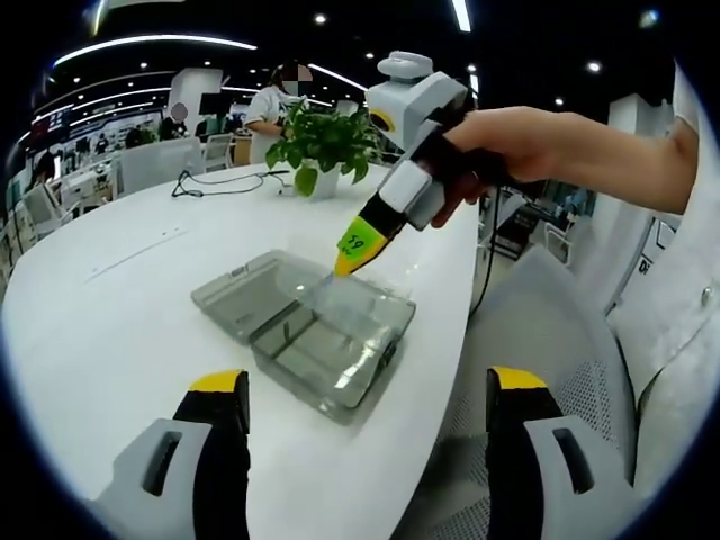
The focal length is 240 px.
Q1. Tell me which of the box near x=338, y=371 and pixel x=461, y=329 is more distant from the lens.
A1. pixel x=461, y=329

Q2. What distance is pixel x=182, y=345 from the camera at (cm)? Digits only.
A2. 20.0

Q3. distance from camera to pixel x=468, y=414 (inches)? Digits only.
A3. 8.1

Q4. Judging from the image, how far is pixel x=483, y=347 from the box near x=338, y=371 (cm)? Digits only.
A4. 19.8

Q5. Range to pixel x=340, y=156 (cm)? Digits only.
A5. 63.9

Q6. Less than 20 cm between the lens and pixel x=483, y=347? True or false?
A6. False

